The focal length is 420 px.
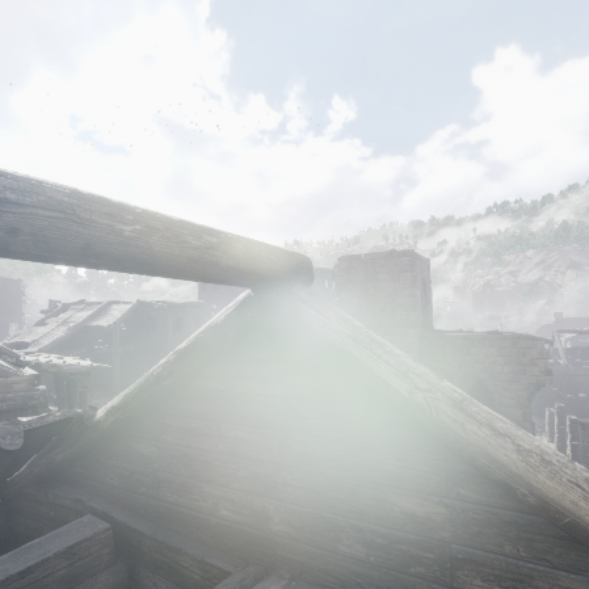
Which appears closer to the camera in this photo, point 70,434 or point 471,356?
point 70,434

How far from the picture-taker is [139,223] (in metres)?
2.61

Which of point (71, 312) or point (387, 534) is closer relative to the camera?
point (387, 534)

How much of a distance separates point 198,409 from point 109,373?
90.4 feet

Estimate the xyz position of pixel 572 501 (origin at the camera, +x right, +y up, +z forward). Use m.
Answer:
(1.66, -1.24, 2.63)

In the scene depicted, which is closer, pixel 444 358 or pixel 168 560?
pixel 168 560

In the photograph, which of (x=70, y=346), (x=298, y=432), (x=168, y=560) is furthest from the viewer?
(x=70, y=346)

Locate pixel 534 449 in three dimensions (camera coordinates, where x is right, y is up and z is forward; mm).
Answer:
(1564, -1006, 2846)

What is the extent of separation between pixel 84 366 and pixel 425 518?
15557 millimetres

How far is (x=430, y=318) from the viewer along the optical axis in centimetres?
2693

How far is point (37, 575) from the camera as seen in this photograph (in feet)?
12.6

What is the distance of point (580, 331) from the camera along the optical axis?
142ft

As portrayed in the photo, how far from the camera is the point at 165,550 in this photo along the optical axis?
4.25m

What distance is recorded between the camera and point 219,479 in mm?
4187

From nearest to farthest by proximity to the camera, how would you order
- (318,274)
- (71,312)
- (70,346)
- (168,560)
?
(168,560)
(70,346)
(71,312)
(318,274)

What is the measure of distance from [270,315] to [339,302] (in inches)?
803

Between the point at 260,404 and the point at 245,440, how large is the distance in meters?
0.38

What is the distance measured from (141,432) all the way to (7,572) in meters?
1.59

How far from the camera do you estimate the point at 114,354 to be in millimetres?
26209

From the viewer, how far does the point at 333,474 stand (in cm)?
359

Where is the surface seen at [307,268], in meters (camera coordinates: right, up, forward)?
(0.13, 0.27, 4.19)

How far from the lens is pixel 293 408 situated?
151 inches

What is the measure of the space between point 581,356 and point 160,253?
54848mm
